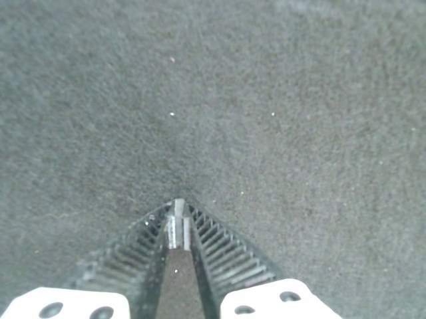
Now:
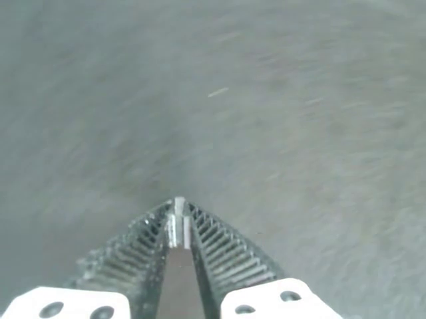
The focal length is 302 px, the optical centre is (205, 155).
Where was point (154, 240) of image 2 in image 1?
on the gripper
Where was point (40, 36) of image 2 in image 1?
out of view
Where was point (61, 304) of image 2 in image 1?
on the gripper
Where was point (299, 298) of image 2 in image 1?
on the gripper
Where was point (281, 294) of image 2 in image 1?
on the gripper
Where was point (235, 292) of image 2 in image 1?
on the gripper
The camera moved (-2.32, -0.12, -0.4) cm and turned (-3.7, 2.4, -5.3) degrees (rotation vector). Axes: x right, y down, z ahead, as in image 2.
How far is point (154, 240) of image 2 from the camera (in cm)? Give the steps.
Match in image 1: it moves with the camera, so can't triangulate
Estimated depth ≈ 10.2 cm
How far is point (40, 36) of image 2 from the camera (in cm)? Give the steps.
Match in image 1: out of view, so can't triangulate
Estimated depth ≈ 13.6 cm
